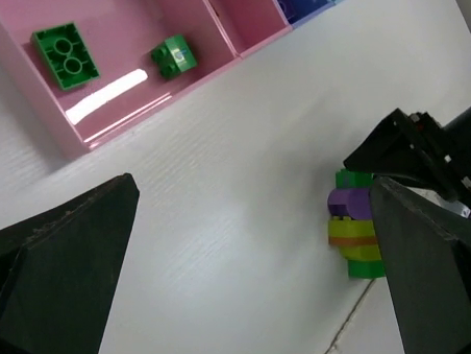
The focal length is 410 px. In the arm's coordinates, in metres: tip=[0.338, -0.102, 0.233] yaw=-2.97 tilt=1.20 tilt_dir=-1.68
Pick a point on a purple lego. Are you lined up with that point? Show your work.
Purple lego: pixel (345, 202)
Where the gripper would land if lowered vertically: (102, 212)
Offset right in the picture ≈ 0.260 m
Offset up in the picture ≈ 0.017 m
Picture right, in the arm's axes = (cos(yaw), sin(yaw)) = (cos(-2.97), sin(-2.97)) = (-0.985, -0.171)
Picture up, in the arm's axes = (-sin(yaw), cos(yaw)) = (0.171, -0.985)
Move = offset right × picture right + offset up × picture up = 0.260 × (-0.985, -0.171) + 0.017 × (0.171, -0.985) = (-0.253, -0.061) m
New position = tip + move = (0.338, -0.102) + (-0.253, -0.061) = (0.085, -0.163) m
Length of the move = √((-0.253)² + (-0.061)²) = 0.260 m
Lined up (within 0.02 m)? 0.260 ≥ 0.02, so no
